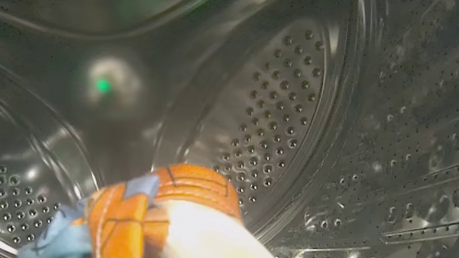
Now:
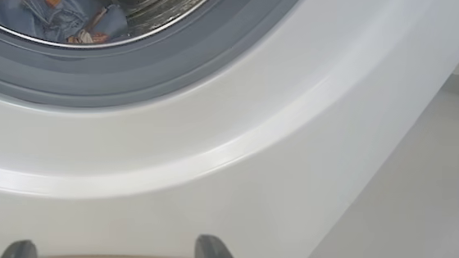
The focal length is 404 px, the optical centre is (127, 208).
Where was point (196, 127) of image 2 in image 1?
out of view
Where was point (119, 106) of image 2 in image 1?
out of view
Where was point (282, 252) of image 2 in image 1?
out of view
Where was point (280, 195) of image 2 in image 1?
out of view
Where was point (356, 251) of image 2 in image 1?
out of view
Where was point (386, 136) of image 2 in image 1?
out of view
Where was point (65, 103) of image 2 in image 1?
out of view
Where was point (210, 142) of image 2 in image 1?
out of view
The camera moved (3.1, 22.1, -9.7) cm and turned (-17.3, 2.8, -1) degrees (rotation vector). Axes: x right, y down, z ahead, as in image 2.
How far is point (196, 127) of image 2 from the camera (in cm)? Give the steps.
Match in image 1: out of view, so can't triangulate
Estimated depth ≈ 33.8 cm
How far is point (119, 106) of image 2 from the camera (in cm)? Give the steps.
Match in image 1: out of view, so can't triangulate
Estimated depth ≈ 31.7 cm
